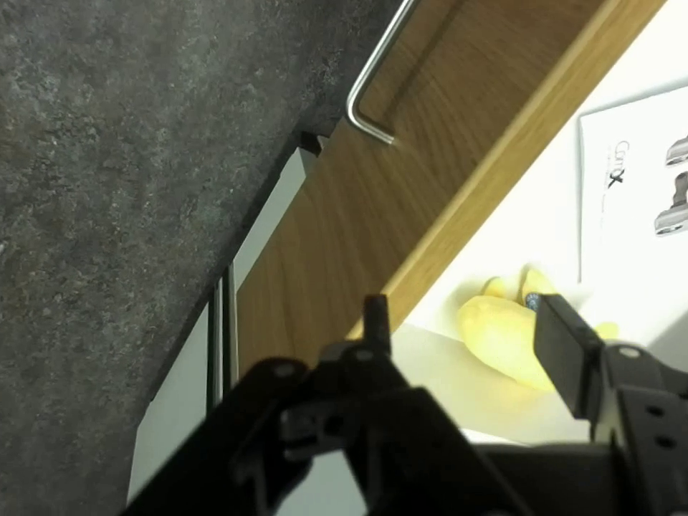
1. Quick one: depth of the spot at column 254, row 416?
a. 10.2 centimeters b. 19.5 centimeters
a. 10.2 centimeters
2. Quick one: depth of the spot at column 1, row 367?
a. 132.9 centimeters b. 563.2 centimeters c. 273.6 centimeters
a. 132.9 centimeters
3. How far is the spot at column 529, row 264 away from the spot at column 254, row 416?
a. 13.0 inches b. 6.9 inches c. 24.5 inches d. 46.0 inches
a. 13.0 inches
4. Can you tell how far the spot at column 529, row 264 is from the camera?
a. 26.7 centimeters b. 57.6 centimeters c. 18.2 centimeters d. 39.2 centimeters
d. 39.2 centimeters
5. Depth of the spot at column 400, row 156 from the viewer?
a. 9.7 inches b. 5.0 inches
a. 9.7 inches
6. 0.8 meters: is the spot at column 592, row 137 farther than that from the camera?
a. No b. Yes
a. No
